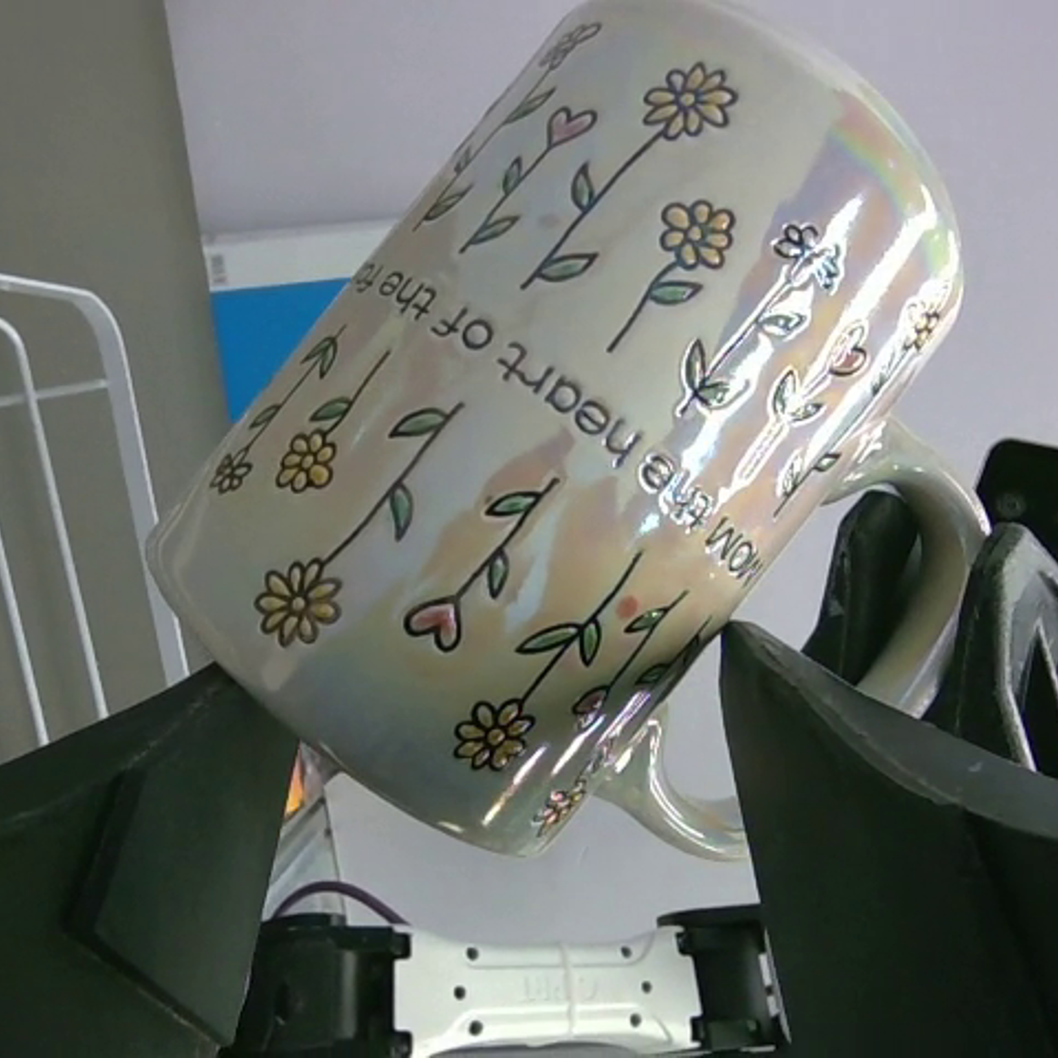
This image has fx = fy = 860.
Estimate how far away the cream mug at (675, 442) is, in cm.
11.7
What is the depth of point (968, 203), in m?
0.672
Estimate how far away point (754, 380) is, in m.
0.113
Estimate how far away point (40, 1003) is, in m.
0.070
